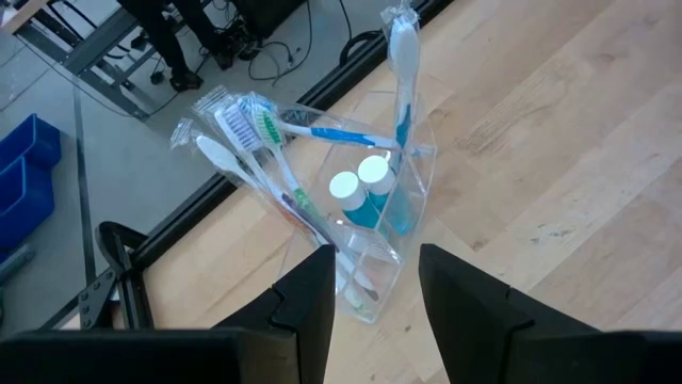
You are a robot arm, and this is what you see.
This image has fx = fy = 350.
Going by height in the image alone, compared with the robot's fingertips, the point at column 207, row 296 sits lower.
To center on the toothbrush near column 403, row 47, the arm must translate right.
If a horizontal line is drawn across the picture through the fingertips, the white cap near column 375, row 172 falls above it.
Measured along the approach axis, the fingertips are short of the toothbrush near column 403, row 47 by 10.0 centimetres.
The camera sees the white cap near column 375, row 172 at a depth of 23.8 centimetres.
